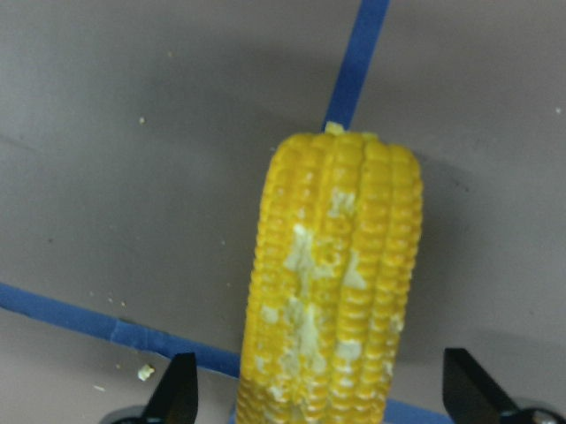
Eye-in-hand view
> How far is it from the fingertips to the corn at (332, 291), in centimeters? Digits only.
5.9
